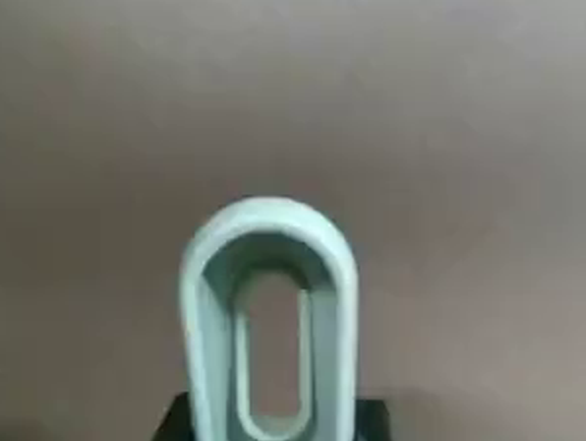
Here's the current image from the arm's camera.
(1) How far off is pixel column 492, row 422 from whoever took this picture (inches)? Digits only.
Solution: 9.5
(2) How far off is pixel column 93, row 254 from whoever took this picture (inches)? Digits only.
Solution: 10.0
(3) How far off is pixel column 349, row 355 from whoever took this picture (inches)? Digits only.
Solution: 5.3
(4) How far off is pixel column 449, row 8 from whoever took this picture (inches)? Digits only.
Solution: 10.1
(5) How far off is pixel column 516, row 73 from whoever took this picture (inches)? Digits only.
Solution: 10.0
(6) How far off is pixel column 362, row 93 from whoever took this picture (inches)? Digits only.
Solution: 10.0
